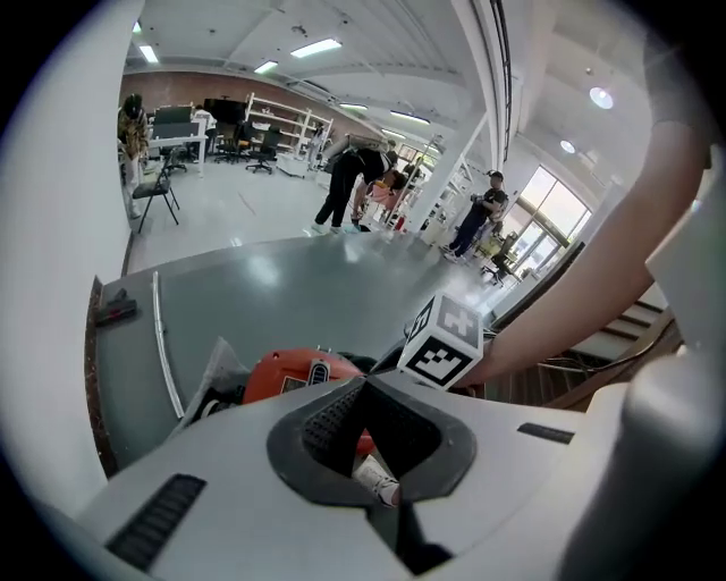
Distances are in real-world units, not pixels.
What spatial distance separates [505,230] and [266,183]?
27.492ft

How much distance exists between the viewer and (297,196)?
2915mm

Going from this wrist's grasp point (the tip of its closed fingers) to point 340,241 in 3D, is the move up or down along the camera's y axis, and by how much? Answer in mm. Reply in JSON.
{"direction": "up", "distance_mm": 552}

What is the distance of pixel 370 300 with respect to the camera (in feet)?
3.866

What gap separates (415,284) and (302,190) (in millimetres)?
3261

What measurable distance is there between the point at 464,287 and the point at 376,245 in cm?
142.9

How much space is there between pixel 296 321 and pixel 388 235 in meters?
1.862

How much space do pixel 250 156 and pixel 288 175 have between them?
4.118 feet

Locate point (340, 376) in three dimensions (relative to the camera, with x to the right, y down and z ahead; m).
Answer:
(-0.041, 0.155, 0.301)

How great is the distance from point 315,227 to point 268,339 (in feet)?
6.122

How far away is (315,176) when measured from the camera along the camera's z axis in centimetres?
428.3

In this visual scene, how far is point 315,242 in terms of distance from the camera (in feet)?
4.602

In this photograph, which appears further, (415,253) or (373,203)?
(373,203)

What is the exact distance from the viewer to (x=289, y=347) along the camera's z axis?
726mm

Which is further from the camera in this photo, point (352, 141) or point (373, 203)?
point (373, 203)

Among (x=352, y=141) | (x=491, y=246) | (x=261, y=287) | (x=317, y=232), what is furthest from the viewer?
(x=491, y=246)

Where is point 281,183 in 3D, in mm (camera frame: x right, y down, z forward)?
(-1771, -2417, 3200)

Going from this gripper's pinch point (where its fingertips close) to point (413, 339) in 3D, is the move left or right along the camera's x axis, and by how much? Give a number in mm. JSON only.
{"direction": "right", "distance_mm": 47}

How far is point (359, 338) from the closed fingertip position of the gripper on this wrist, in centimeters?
83.1

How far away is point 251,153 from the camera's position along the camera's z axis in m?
3.109

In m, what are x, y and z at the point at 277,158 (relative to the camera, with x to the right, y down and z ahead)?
(-2.449, -3.884, 3.899)

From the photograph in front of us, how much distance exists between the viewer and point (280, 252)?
112.5cm

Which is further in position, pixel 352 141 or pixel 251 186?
pixel 251 186

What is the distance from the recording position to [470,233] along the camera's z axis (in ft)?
9.144

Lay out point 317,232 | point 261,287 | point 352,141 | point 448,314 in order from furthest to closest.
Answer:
point 317,232 → point 352,141 → point 261,287 → point 448,314

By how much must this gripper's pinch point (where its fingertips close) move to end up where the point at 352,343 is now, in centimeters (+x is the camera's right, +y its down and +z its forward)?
(-6.3, 20.9, 77.0)

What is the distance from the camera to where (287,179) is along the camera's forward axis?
3.501 m
